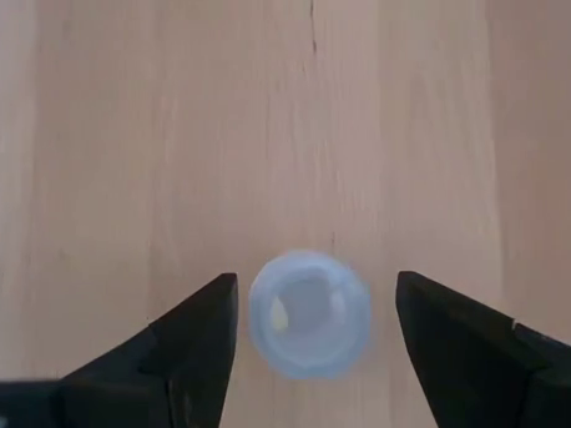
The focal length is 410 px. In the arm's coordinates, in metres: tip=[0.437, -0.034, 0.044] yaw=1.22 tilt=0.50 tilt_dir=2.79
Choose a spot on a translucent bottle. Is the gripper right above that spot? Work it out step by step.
Translucent bottle: pixel (309, 313)
Going straight down, the gripper lands at: (313, 288)
Gap right in the image ≈ -0.001 m
Gap up in the image ≈ -0.009 m
Image right, in the arm's axes = (cos(yaw), sin(yaw)) = (cos(1.22), sin(1.22)) = (0.344, 0.939)
Image up, in the arm's axes = (-sin(yaw), cos(yaw)) = (-0.939, 0.344)
Move = gap right × image right + gap up × image up = -0.001 × (0.344, 0.939) + (-0.009) × (-0.939, 0.344) = (0.008, -0.004) m
Target = tip + move = (0.437, -0.034) + (0.008, -0.004) = (0.445, -0.038) m
Length of the move = √(0.008² + (-0.004)²) = 0.009 m
Lined up (within 0.02 m)? 0.009 < 0.02, so yes
